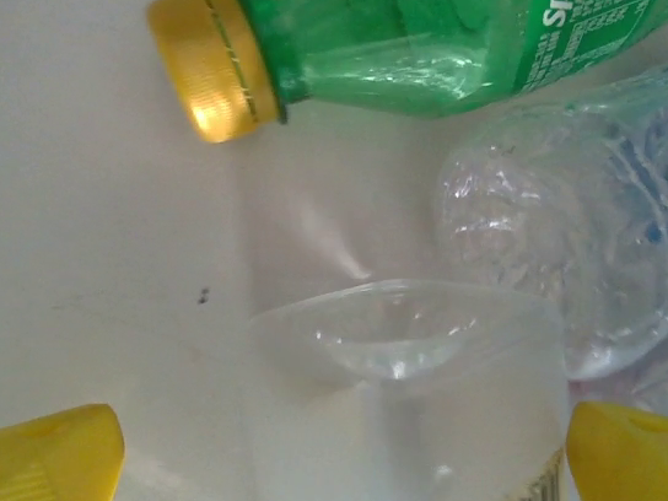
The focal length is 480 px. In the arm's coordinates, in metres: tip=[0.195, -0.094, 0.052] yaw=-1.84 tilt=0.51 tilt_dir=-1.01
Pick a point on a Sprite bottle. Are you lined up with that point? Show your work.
Sprite bottle: at (432, 28)
Going straight down, the gripper lands at: (291, 370)
Offset right in the picture ~ 0.016 m
Offset up in the picture ~ 0.076 m
Picture right, in the arm's axes = (cos(yaw), sin(yaw)) = (cos(-1.84), sin(-1.84)) = (-0.266, -0.964)
Picture up, in the arm's axes = (-sin(yaw), cos(yaw)) = (0.964, -0.266)
Move = offset right * picture right + offset up * picture up = 0.016 * (-0.266, -0.964) + 0.076 * (0.964, -0.266) = (0.069, -0.036) m
Goal = tip + move = (0.195, -0.094) + (0.069, -0.036) = (0.264, -0.130) m
Distance to move = sqrt(0.069**2 + (-0.036)**2) = 0.078 m
Lined up (within 0.02 m)? 0.078 >= 0.02, so no
